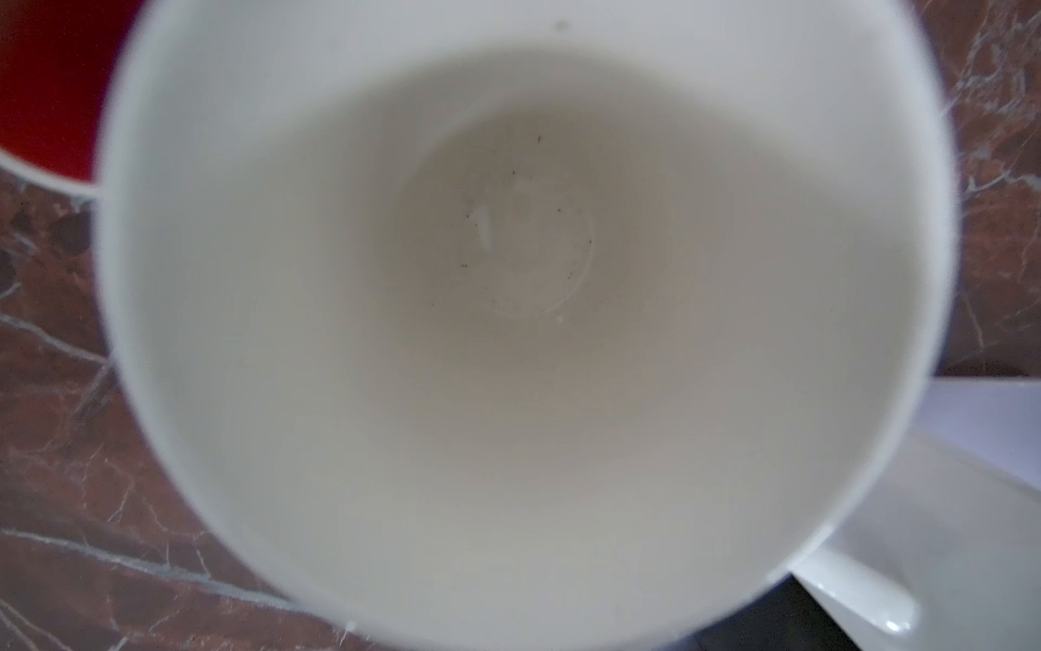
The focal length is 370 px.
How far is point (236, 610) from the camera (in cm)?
20.6
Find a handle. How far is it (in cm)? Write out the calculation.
Pixel: (873, 595)
Endpoints: (846, 608), (871, 568)
Size in the image = √((871 - 846)² + (608 - 568)²) = 47 px
True size ≈ 1.4 cm
Depth = focal length · true size / size in the image = 370 · 1.4 / 47 = 11.0 cm
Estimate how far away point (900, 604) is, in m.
0.110
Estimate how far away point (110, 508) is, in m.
0.190
